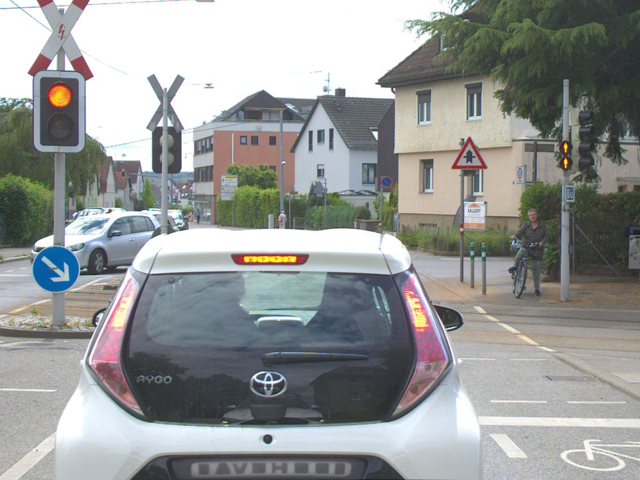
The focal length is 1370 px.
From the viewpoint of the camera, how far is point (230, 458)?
16.1 ft

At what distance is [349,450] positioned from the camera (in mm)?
4946

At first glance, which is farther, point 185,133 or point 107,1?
point 185,133

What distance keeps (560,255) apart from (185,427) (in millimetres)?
24409

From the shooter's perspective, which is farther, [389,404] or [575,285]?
[575,285]

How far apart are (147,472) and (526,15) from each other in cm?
2235

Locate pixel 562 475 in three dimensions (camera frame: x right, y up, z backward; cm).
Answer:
(147, -142, -834)

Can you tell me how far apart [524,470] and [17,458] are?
3.18 meters

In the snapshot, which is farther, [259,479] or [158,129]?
[158,129]

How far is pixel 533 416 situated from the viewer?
11045 mm

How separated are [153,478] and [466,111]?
49694mm

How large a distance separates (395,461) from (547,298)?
21259 millimetres

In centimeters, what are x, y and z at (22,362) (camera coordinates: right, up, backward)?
(-305, -125, -1410)

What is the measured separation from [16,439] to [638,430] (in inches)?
181

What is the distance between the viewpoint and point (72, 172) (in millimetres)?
71140

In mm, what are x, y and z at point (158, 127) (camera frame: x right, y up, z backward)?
(-3492, 2426, -29701)

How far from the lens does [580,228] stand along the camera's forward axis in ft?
95.5

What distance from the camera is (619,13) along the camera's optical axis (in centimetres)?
2566

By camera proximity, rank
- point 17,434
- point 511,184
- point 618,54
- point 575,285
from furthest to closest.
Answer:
1. point 511,184
2. point 618,54
3. point 575,285
4. point 17,434

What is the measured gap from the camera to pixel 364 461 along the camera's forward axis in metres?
4.91

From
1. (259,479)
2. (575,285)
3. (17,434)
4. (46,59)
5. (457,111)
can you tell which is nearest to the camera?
(259,479)

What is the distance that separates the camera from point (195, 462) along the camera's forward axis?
492 centimetres

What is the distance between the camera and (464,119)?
53.9m
